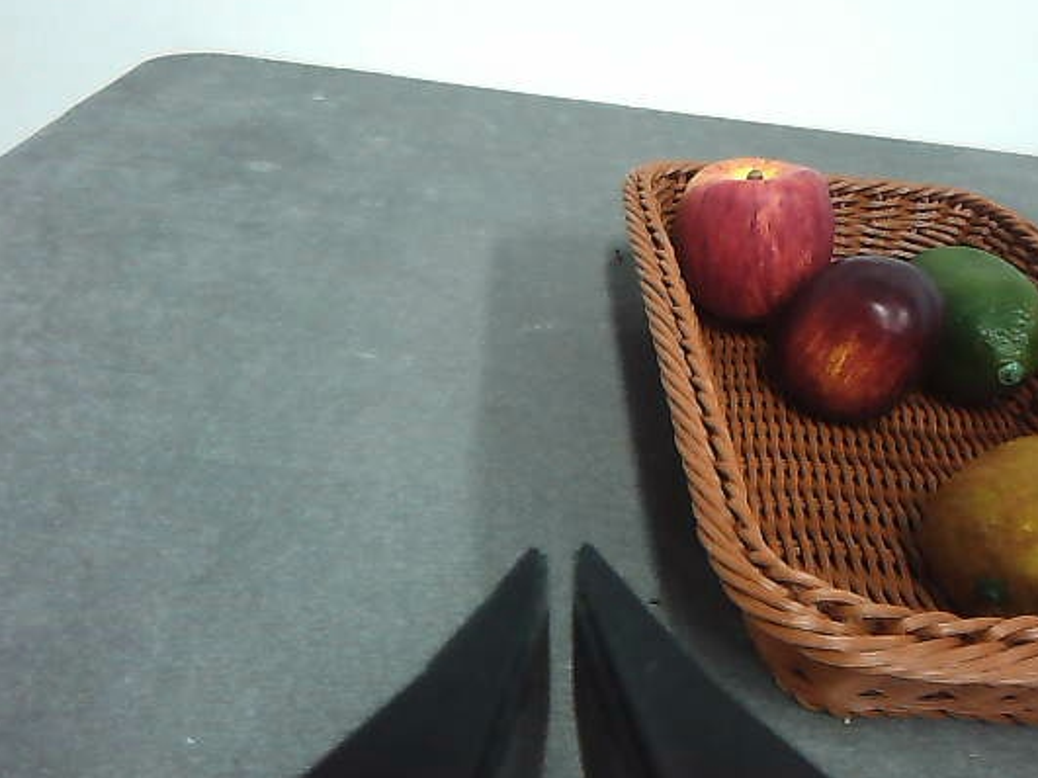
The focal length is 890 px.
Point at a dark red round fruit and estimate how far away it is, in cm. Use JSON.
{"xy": [853, 333], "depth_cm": 32.9}
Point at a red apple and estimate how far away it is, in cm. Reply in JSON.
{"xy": [753, 237], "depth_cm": 37.0}
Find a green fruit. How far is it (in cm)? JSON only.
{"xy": [988, 321], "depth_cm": 35.0}
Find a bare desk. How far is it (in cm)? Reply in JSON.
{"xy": [253, 436], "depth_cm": 32.3}
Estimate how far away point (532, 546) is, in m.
0.292
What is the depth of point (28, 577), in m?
0.258
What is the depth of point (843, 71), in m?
0.717
